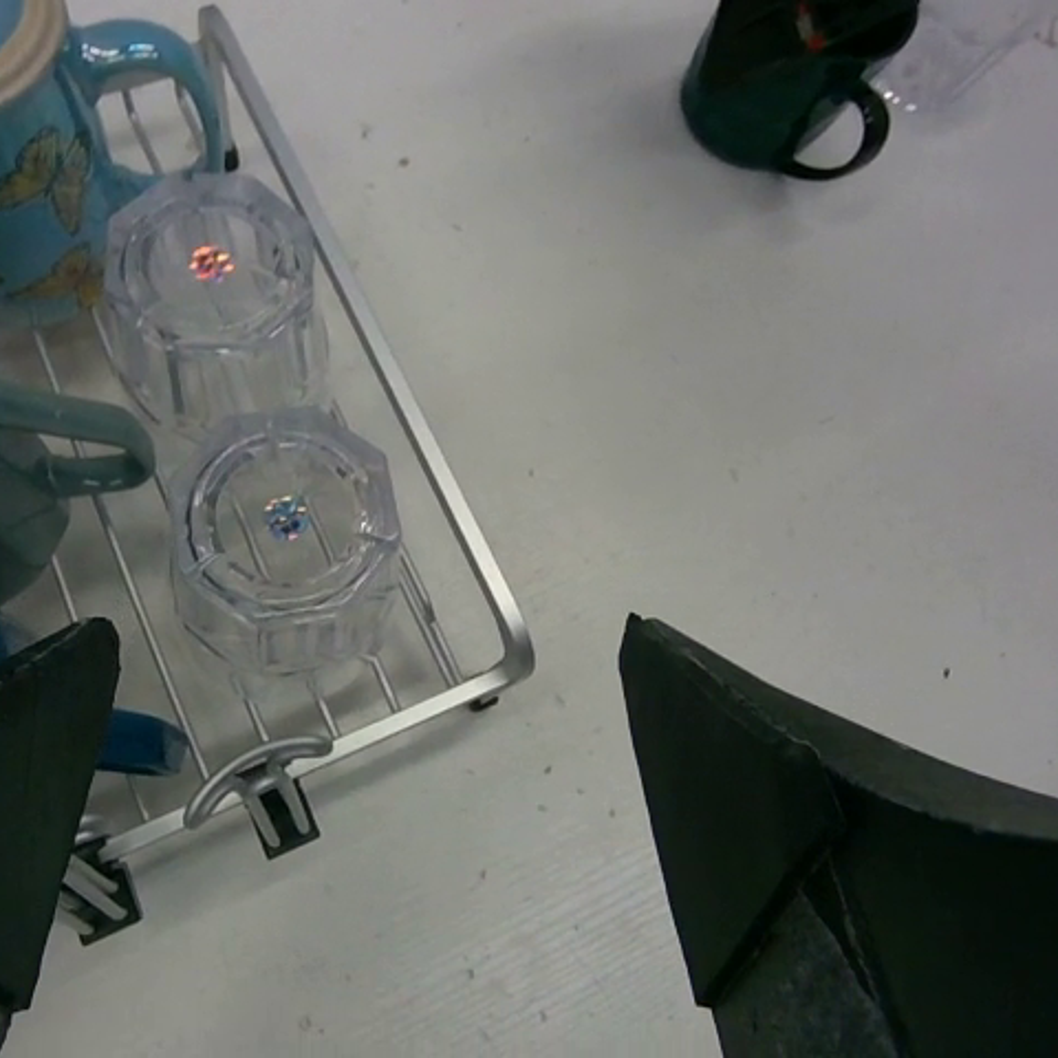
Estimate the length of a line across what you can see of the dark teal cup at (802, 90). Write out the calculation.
Physical size ≈ 9.5 cm
Edge pixels: (682, 90), (871, 90)
Apparent size = 871 - 682 = 189 px
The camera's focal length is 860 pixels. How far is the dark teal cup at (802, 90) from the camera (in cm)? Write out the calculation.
Distance = focal length * physical size / apparent size = 860 * 9.5 / 189 = 43.2 cm
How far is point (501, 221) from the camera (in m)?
0.44
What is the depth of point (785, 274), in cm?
45.6
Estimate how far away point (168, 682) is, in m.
0.35
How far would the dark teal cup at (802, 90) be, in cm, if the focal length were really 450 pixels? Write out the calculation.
Distance = focal length * physical size / apparent size = 450 * 9.5 / 189 = 22.6 cm
